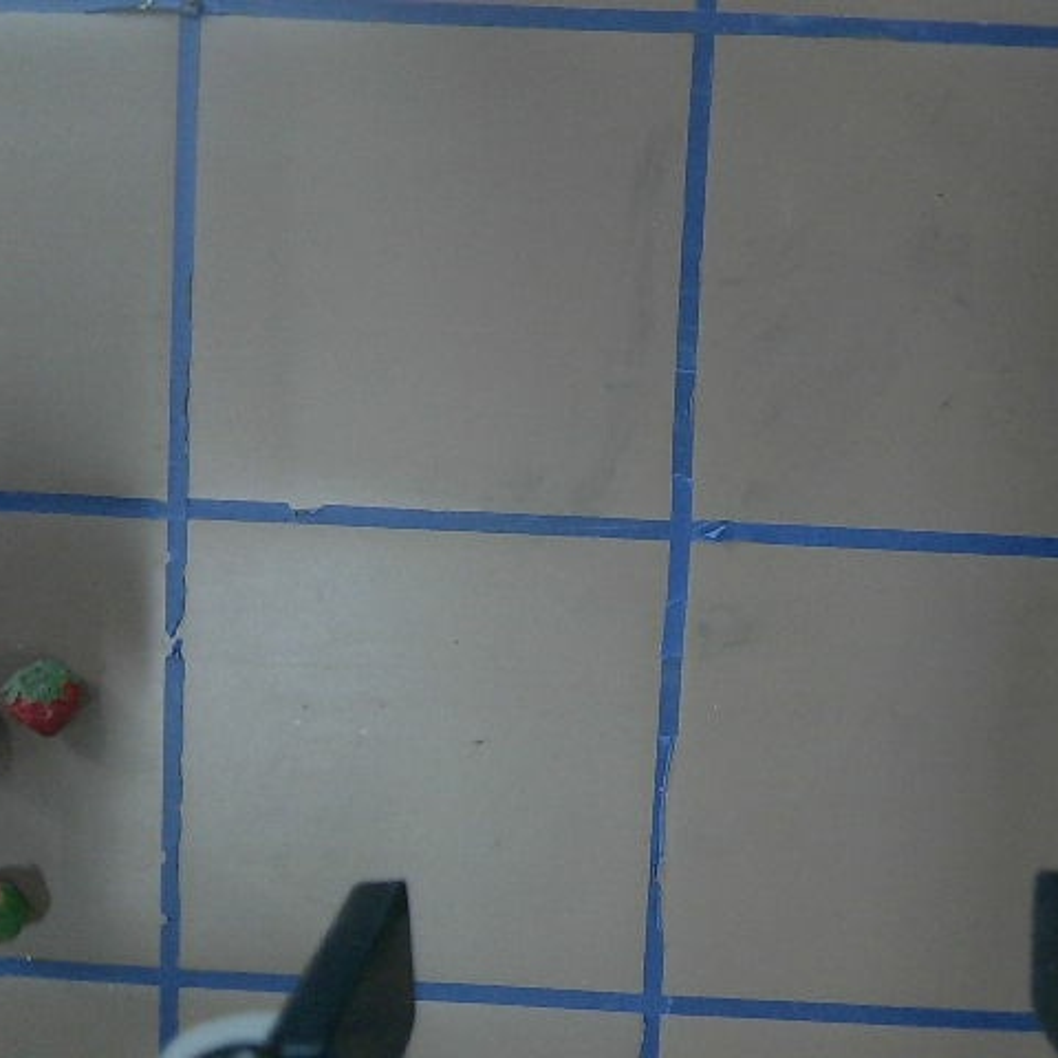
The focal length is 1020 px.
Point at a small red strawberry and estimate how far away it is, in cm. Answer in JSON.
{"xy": [45, 693], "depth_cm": 48.2}
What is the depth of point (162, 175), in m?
0.487
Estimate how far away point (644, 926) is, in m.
0.505
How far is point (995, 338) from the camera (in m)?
0.487
